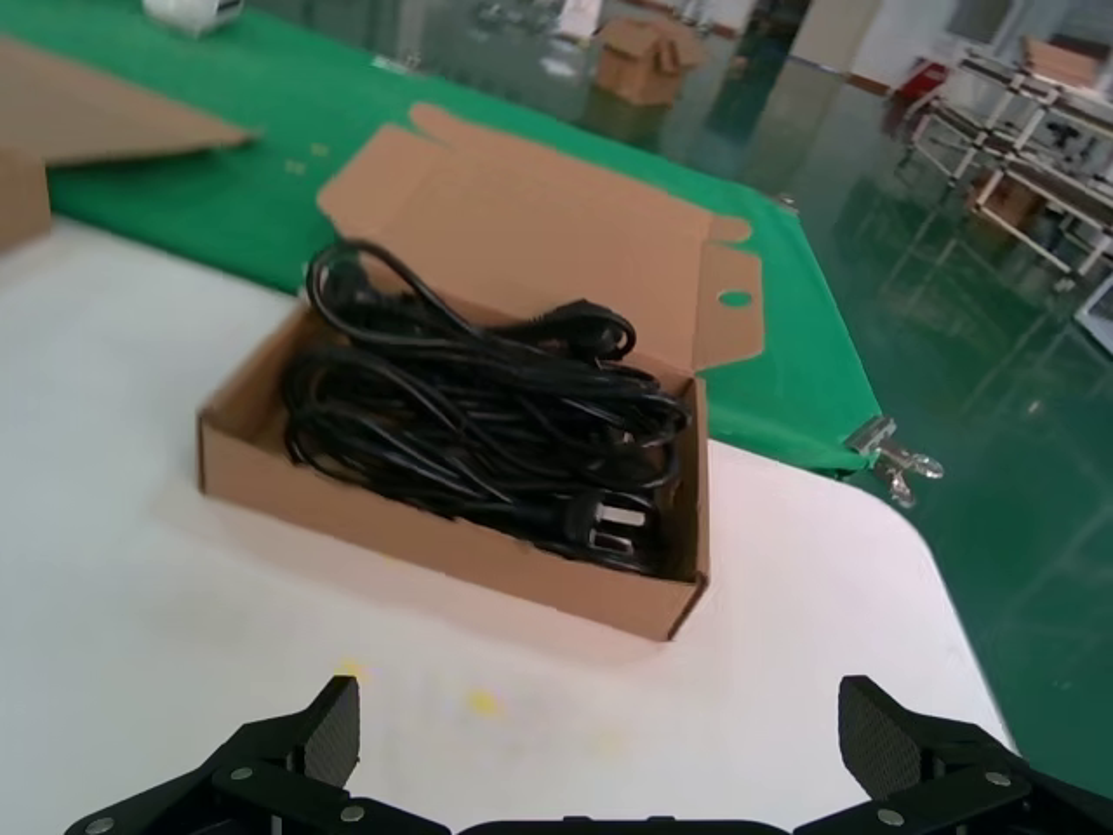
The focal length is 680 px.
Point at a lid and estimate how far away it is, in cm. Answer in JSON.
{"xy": [515, 227], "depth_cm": 50.7}
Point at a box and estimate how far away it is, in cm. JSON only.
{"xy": [647, 60], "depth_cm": 361.6}
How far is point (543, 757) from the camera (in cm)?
28.1
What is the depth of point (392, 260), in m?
0.365
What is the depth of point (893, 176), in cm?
439.9
